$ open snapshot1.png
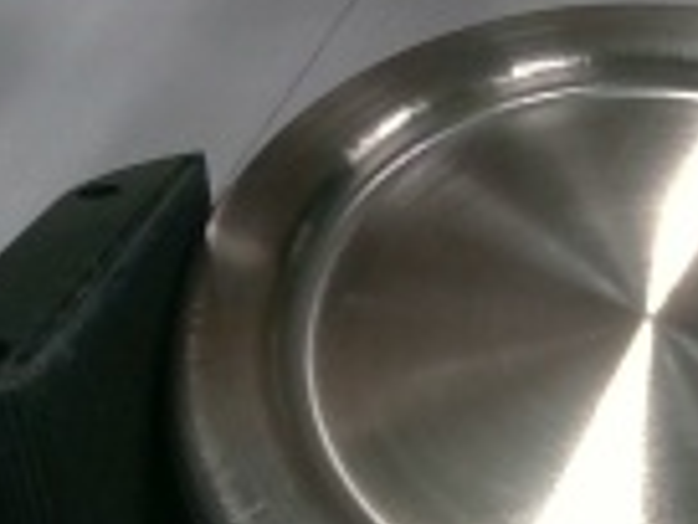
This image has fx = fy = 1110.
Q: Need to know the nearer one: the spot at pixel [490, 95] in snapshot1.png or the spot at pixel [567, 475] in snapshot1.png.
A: The spot at pixel [567, 475] in snapshot1.png.
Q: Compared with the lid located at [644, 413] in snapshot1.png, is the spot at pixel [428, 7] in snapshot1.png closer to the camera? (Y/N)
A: N.
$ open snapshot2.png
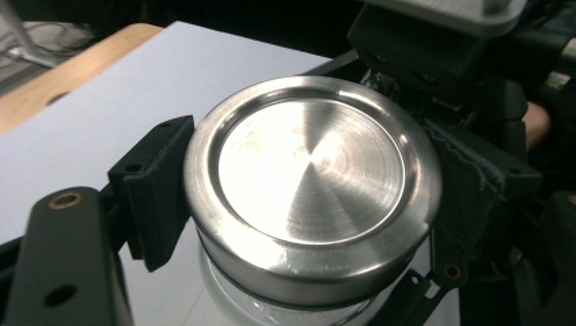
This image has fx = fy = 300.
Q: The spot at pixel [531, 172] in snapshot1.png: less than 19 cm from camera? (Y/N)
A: Y.
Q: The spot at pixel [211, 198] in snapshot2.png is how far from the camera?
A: 7.7 cm.
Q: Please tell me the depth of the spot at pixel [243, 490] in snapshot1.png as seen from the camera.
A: 7.6 cm.
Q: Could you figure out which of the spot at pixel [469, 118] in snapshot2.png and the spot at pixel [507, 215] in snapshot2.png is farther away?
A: The spot at pixel [469, 118] in snapshot2.png.
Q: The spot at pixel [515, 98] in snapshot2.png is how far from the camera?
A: 12.0 cm.
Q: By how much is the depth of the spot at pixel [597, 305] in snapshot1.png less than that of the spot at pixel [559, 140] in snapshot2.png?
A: 10.1 cm.
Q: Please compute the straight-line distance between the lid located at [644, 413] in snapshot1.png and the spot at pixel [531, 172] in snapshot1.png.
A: 2.5 cm.
